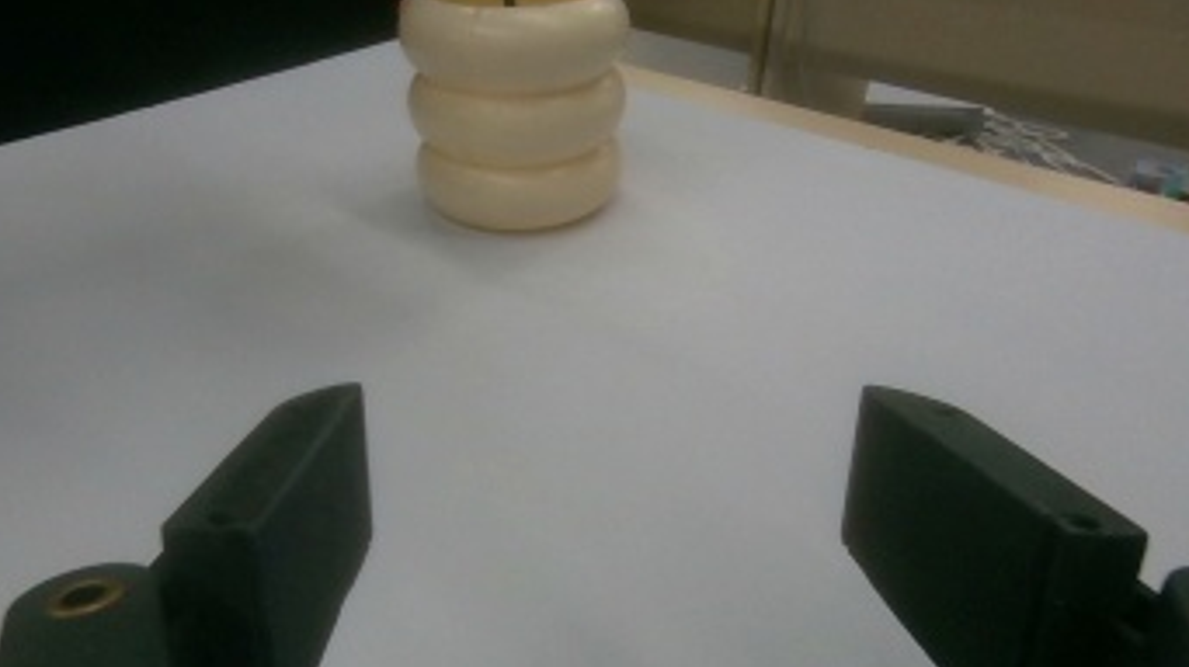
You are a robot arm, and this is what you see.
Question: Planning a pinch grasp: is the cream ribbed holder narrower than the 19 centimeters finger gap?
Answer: yes

